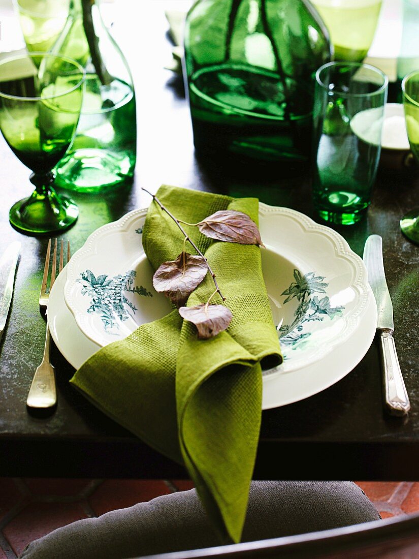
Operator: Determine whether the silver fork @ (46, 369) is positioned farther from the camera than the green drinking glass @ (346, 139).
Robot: no
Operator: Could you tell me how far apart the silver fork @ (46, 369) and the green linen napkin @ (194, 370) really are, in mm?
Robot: 132
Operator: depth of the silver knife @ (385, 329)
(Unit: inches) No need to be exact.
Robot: 31
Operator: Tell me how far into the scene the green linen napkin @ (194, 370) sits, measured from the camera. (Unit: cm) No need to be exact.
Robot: 67
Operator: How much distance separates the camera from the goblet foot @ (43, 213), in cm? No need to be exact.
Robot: 92
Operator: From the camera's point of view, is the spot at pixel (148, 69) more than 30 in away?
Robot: yes
